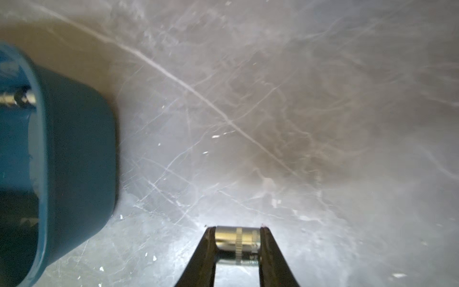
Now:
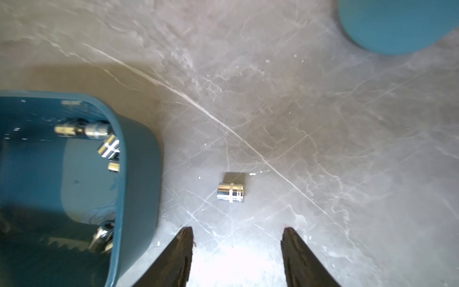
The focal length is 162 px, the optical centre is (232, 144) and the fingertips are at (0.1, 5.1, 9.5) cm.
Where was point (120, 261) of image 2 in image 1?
[53, 230]
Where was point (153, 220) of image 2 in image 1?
[109, 191]
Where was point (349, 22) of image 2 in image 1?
out of view
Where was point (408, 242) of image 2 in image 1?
[384, 200]
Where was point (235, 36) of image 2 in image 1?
out of view
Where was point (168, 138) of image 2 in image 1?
[123, 103]
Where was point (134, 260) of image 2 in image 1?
[89, 234]
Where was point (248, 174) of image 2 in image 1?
[211, 136]
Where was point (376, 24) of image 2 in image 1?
out of view
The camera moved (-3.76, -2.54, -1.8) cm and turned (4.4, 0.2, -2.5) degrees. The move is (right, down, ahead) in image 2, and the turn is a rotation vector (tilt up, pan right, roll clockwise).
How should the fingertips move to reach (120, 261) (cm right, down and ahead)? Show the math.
Same point in image 1: (53, 230)
Lens distortion: small
Corrected for the turn = (53, 230) rotated by (-4.4, -0.2, 2.5) degrees = (40, 239)
Disparity in x = 40 - 120 = -80 px
Pixels from centre = 40 - 232 = -192 px
Depth = (focal length * move right - pixels from centre * move ahead) / disparity = (162 * (-3.76) - (-192) * (-1.8)) / (-80) = (-609.12 - 345.6) / (-80) = -954.72 / (-80) = 11.9 cm
Right of the camera: about -8.3 cm
Down from the camera: about 8.1 cm
From the fingertips = (right, down, depth) - fingertips = (-8.3, 8.1, 11.9) - (0.1, 5.1, 9.5) = (-8.4, 3.0, 2.4) cm
Between the fingers? no
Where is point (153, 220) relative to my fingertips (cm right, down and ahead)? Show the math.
Same point in image 1: (109, 191)
Lens distortion: small
Corrected for the turn = (109, 191) rotated by (-4.4, -0.2, 2.5) degrees = (103, 199)
Disparity in x = 103 - 153 = -50 px
Pixels from centre = 103 - 232 = -129 px
Depth = (focal length * move right - pixels from centre * move ahead) / disparity = (162 * (-3.76) - (-129) * (-1.8)) / (-50) = (-609.12 - 232.2) / (-50) = -841.32 / (-50) = 16.8 cm
Right of the camera: about -8.3 cm
Down from the camera: about 7.4 cm
From the fingertips = (right, down, depth) - fingertips = (-8.3, 7.4, 16.8) - (0.1, 5.1, 9.5) = (-8.4, 2.3, 7.3) cm
Between the fingers? no
